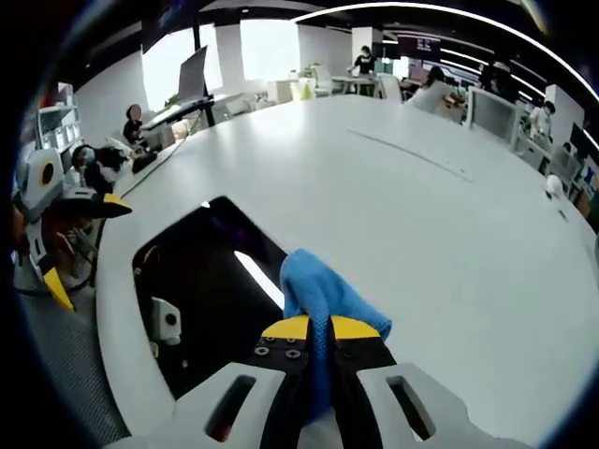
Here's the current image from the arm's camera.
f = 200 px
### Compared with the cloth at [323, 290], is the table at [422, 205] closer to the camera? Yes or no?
no

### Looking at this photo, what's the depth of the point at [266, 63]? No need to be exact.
134 inches.

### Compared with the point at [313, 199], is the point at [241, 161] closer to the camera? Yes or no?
no

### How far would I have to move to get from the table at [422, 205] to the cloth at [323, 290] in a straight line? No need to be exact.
Best guess: 7 inches.

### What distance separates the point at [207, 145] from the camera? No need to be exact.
Around 17 inches.

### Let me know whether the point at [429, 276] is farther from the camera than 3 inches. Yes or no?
yes

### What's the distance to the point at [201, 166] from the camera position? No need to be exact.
Close to 13 inches.

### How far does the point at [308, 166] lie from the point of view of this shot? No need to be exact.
The point at [308, 166] sits about 11 inches away.

